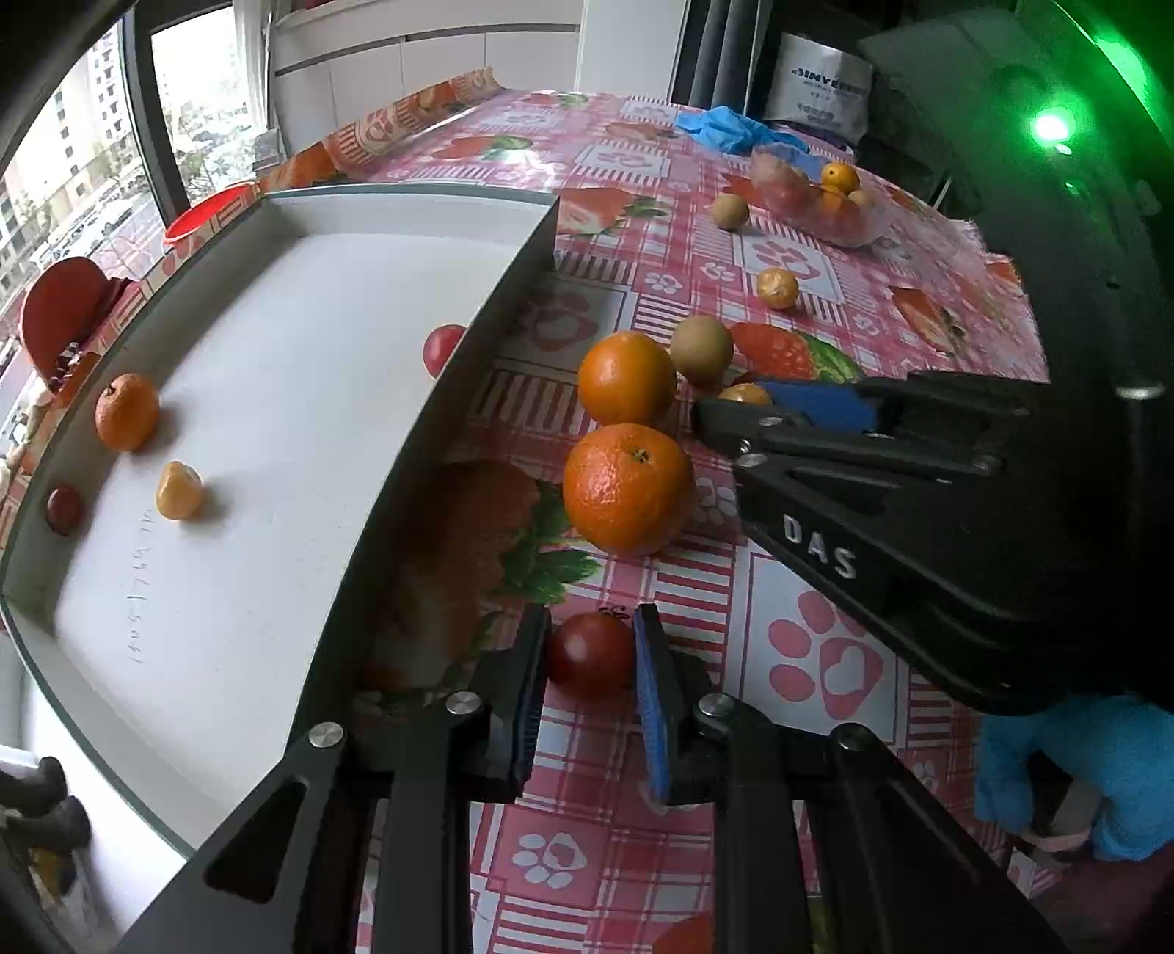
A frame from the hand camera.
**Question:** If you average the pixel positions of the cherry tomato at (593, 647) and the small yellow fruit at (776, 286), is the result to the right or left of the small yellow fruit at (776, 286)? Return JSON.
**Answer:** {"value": "left"}

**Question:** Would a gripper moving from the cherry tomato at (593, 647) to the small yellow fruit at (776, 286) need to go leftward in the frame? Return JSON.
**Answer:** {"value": "no"}

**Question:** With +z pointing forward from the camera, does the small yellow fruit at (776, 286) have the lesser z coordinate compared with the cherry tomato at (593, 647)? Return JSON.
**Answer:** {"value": "no"}

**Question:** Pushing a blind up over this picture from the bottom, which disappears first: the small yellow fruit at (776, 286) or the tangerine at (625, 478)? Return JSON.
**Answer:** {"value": "the tangerine"}

